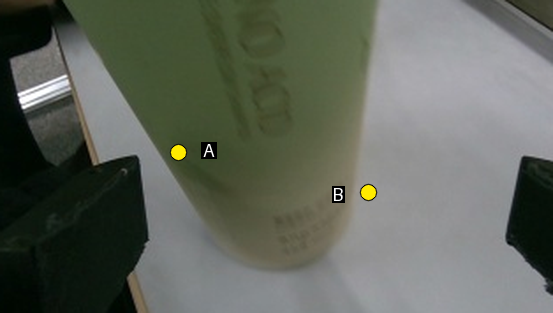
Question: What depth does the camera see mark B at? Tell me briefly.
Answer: It's 20.4 cm away.

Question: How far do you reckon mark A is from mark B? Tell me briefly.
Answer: Around 12.0 cm.

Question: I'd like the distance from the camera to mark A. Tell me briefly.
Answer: It's about 11.6 cm away.

